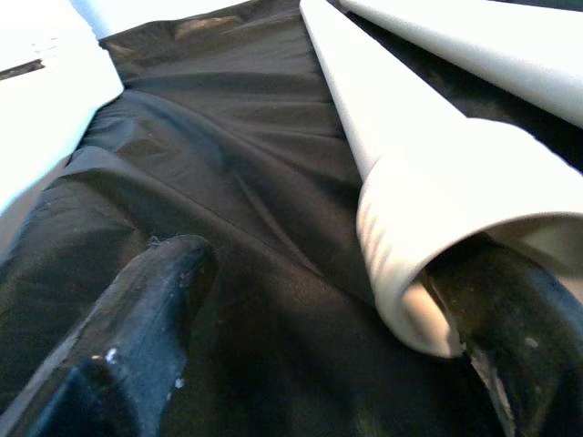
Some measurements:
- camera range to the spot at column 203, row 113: 25.9 cm
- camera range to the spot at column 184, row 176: 19.5 cm
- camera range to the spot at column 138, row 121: 28.0 cm
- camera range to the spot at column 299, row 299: 11.0 cm
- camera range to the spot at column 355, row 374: 9.3 cm
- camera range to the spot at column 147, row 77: 38.9 cm
